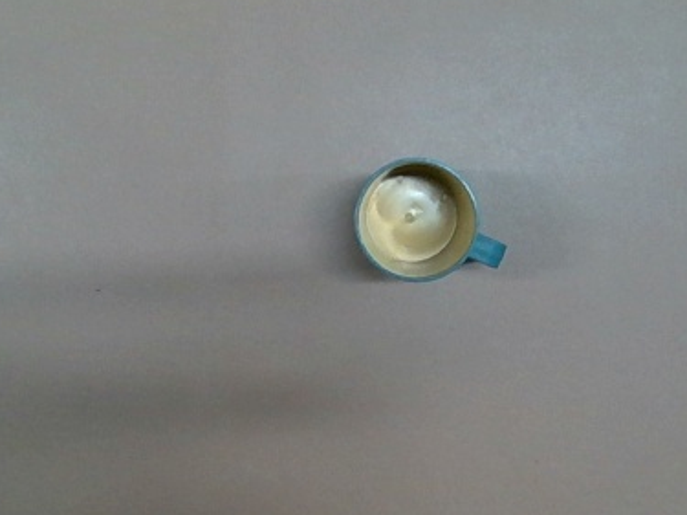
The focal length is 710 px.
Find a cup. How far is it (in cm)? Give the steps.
Location: (418, 222)
Opposite edges: (356, 232), (478, 207)
Apparent size = sqrt((478 - 356)^2 + (232 - 207)^2) = 125 px
Actual size ≈ 9.3 cm
Depth = focal length * actual size / apparent size = 710 * 9.3 / 125 = 52.8 cm
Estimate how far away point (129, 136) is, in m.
0.56
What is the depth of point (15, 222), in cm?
58.0
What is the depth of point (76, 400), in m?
0.61
